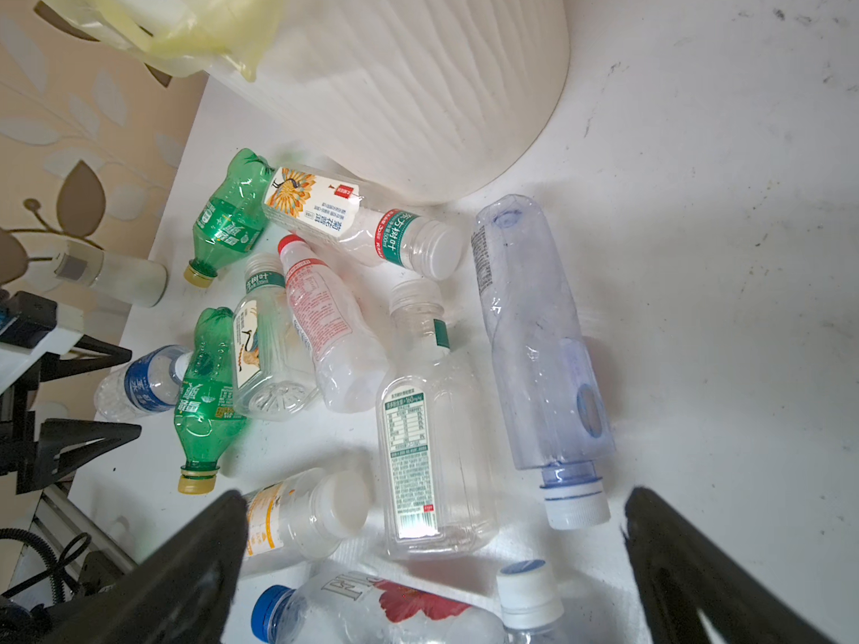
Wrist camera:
Question: Which way, closer to the camera or farther from it, must the pale cap at (x=575, y=506) be carried to arrive at the yellow flower label?
Answer: farther

Question: Going by the photo, to move the yellow flower label to where the pale cap at (x=575, y=506) is, would you go right or left?
Answer: right

Question: Which vertical direction in the image is the pale cap at (x=575, y=506) from the yellow flower label? Answer up or down.
Answer: down

